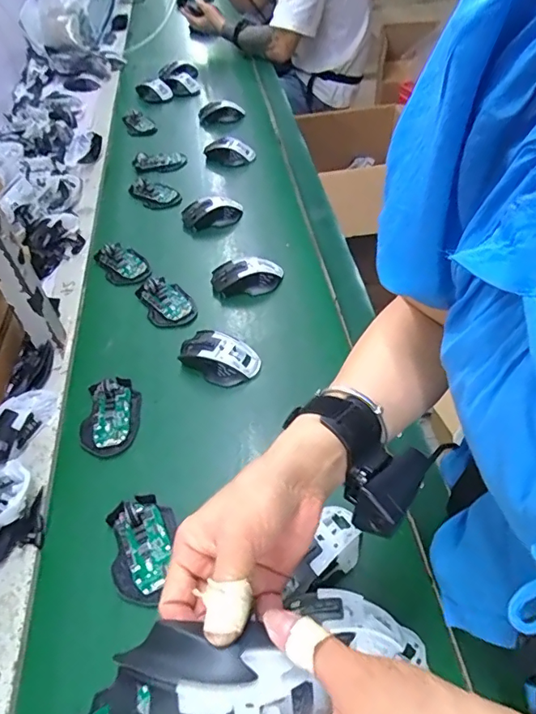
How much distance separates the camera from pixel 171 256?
0.869m

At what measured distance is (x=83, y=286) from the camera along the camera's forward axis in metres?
0.823

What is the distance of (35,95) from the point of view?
1.341 meters

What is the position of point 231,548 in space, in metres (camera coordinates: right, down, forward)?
(-0.020, 0.105, 0.271)

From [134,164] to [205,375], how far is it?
62.5 centimetres

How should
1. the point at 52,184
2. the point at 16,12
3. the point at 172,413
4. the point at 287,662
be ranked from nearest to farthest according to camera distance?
the point at 287,662
the point at 172,413
the point at 52,184
the point at 16,12

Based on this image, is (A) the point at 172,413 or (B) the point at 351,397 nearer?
(B) the point at 351,397

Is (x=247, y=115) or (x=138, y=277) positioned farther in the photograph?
(x=247, y=115)

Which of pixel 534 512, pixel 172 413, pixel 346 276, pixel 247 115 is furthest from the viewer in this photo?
pixel 247 115

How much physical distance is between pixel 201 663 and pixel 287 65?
5.571 feet

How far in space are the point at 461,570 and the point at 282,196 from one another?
808 mm

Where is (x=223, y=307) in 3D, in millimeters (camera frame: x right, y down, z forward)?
(-71, -78, 777)

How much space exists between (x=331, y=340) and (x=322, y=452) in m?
0.500

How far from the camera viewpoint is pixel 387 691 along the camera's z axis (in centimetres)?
22.2

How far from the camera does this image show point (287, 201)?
101.8 centimetres

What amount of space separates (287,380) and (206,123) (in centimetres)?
77.1

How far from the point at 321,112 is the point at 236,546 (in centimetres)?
161.8

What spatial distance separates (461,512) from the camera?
0.431m

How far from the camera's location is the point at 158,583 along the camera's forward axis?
0.498 metres

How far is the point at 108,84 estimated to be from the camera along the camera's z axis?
55.76 inches

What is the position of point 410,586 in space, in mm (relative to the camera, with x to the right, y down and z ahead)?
(138, 223, 478)

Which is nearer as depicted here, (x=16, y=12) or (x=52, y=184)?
(x=52, y=184)

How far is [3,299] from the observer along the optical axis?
65.5 centimetres
